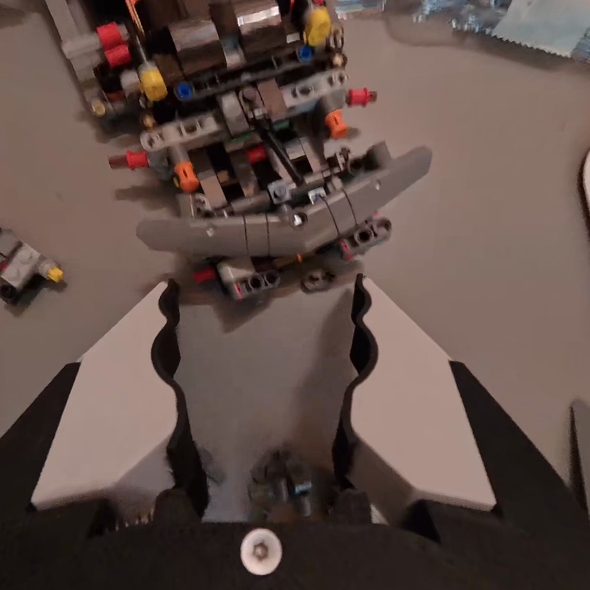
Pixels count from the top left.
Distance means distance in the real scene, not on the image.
[request] Distance, point <191, 15> to point <215, 500>? Tell me briefly.
[reply] Close to 187 mm.
[request] Distance, point <40, 61> to point <330, 238>? Tell me briefly.
[reply] Close to 160 mm.
[request] Distance, point <588, 356> to point <99, 4>? Tell me briefly.
[reply] Close to 277 mm.
[request] how about point <99, 4>, is it farther than 400 mm from the camera
Return a boolean.
[reply] False
